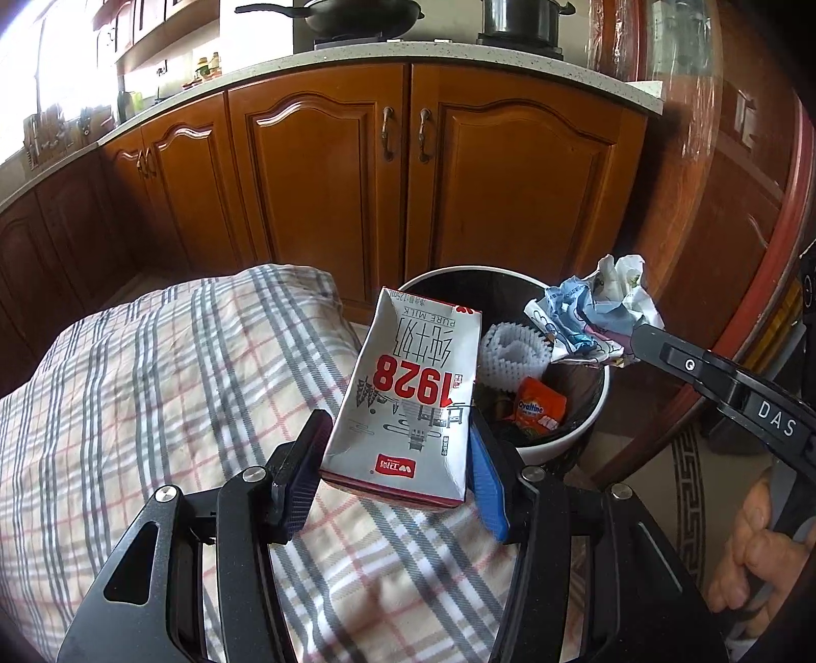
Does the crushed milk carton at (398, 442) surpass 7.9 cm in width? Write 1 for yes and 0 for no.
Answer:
0
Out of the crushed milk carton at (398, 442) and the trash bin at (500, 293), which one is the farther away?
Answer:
the trash bin
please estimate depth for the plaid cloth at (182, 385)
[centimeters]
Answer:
22.9 cm
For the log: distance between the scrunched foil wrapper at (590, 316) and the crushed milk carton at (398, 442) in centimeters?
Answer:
11.2 cm
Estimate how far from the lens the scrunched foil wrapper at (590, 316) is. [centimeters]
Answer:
13.4 cm
